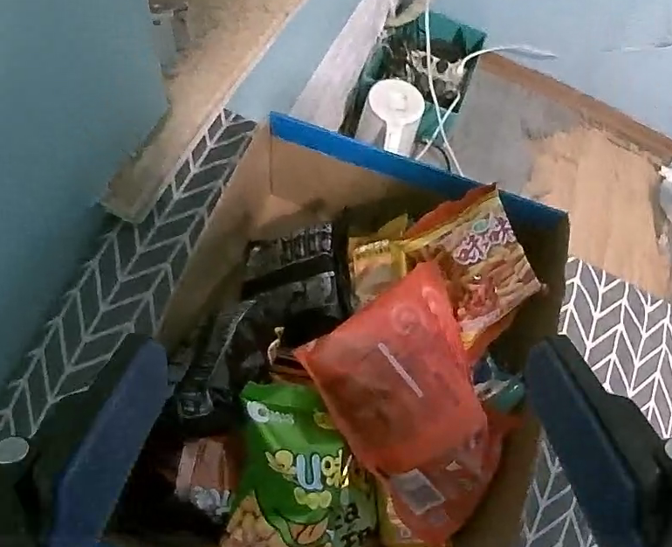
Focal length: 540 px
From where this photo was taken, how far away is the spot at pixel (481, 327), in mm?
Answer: 314 millimetres
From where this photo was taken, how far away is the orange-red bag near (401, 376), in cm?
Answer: 28.4 centimetres
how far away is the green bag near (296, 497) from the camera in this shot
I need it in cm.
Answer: 26.4 centimetres
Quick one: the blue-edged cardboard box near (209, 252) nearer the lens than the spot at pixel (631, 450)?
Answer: no
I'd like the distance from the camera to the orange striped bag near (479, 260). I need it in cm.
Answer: 31.0 centimetres
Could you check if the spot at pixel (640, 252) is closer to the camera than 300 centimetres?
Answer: yes
